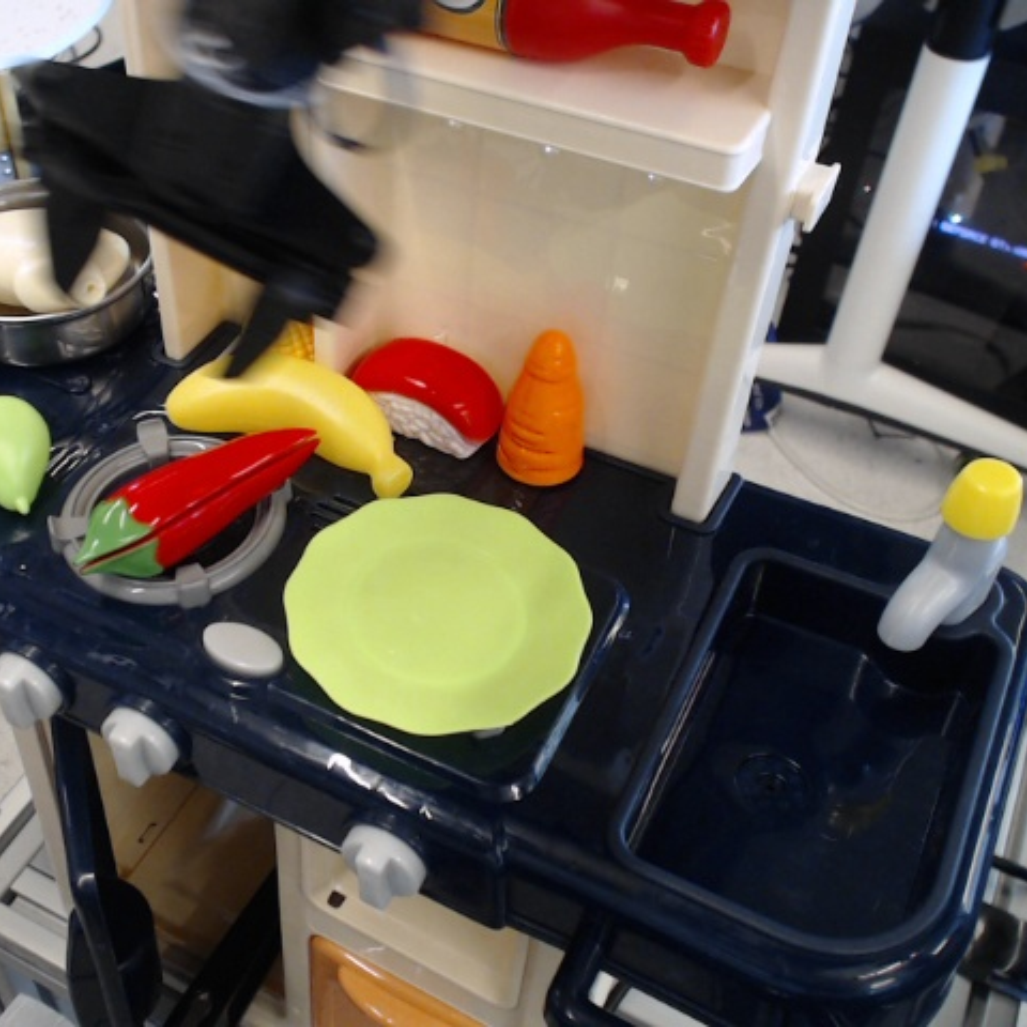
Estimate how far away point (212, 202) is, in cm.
33.1
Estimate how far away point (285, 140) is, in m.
0.33
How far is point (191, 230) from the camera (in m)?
0.35
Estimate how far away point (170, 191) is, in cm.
35.0
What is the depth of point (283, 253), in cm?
35.3
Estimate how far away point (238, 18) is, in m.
0.29
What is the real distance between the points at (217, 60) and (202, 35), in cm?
0.8
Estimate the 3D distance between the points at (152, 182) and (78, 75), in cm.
3.3
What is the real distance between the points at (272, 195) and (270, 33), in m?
0.06
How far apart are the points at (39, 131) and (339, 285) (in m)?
0.09
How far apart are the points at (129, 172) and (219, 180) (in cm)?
3.5
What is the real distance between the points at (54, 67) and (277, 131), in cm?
6.8
